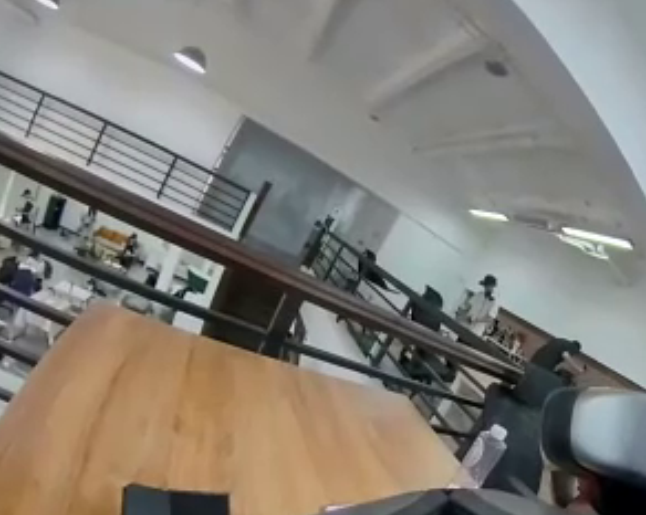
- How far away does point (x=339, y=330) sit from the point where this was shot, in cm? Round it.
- 410 centimetres.
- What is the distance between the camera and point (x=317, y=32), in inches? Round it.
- 195 inches.
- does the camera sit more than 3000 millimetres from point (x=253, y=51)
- Yes.
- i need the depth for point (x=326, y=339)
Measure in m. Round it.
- 3.85 metres.
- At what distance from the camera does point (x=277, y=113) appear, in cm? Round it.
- 625 centimetres.
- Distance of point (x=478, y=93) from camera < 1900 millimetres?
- No.
